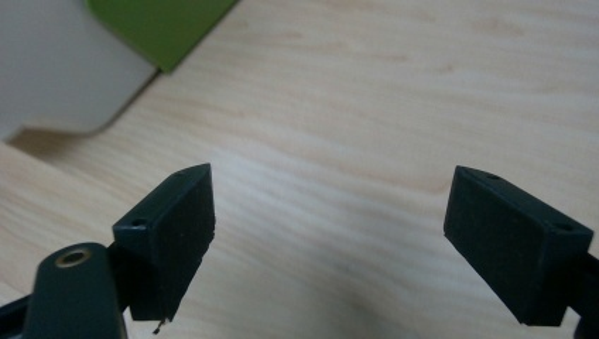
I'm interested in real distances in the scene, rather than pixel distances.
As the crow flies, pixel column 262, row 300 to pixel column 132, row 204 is 9.1 cm.
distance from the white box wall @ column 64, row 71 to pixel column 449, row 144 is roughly 22.4 cm
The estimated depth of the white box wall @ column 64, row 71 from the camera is 16.7 cm.
